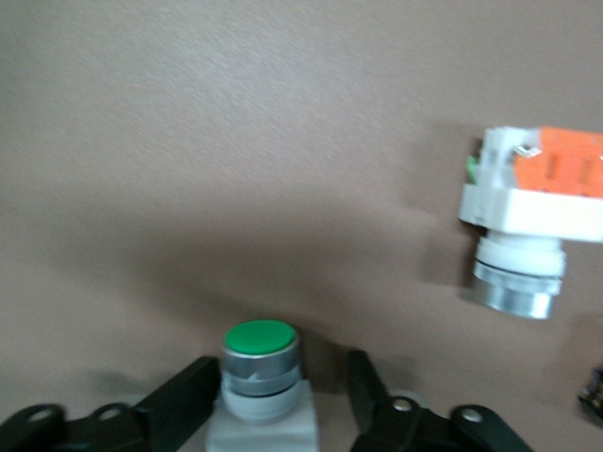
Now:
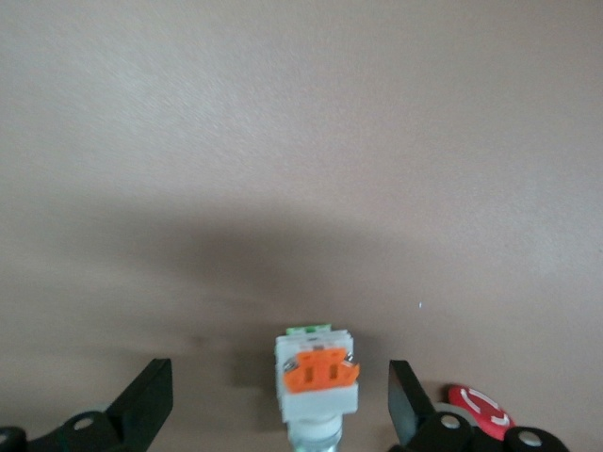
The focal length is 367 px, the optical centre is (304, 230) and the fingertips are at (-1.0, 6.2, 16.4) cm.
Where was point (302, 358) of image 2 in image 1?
[546, 141]
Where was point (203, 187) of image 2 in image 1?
out of view
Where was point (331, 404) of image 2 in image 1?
[570, 220]
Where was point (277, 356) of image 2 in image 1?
[489, 149]
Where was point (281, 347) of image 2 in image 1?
[498, 135]
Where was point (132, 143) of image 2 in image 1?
out of view
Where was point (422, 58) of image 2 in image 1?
out of view
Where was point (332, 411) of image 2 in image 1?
[565, 233]
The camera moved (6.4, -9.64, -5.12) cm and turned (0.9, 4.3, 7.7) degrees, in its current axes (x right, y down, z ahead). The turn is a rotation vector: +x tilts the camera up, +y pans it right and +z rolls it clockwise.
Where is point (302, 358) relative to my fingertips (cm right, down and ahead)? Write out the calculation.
Match in image 1: (546, 141)
Lens distortion: small
With the camera's turn undone = (546, 141) rotated by (-0.9, -4.3, -7.7) degrees = (495, 122)
Disparity in y = 122 − 358 = -236 px
Pixels from centre = 122 − 230 = -108 px
Depth = (focal length × move down − pixels from centre × move ahead) ÷ disparity = (367 × (-9.64) − (-108) × (-5.12)) ÷ (-236) = (-3537.88 − 552.96) ÷ (-236) = -4090.84 ÷ (-236) = 17.3 cm
Right of the camera = (x − centre x) × depth ÷ focal length = (302 − 304) × 17.3 ÷ 367 = -0.1 cm
Down from the camera = (y − centre y) × depth ÷ focal length = (358 − 230) × 17.3 ÷ 367 = 6.0 cm
From the fingertips = (right, down, depth) − fingertips = (-0.1, 6.0, 17.3) − (-1.0, 6.2, 16.4) = (0.9, -0.2, 0.9) cm
Between the fingers? maybe
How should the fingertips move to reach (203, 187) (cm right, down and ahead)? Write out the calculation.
Match in image 1: out of view, so can't triangulate
Estimated depth ≈ 17.3 cm
Right of the camera = (x − centre x) × depth ÷ focal length = (203 − 304) × 17.3 ÷ 367 = -4.8 cm
Down from the camera = (y − centre y) × depth ÷ focal length = (187 − 230) × 17.3 ÷ 367 = -2.0 cm
From the fingertips = (right, down, depth) − fingertips = (-4.8, -2.0, 17.3) − (-1.0, 6.2, 16.4) = (-3.8, -8.2, 0.9) cm
Between the fingers? no
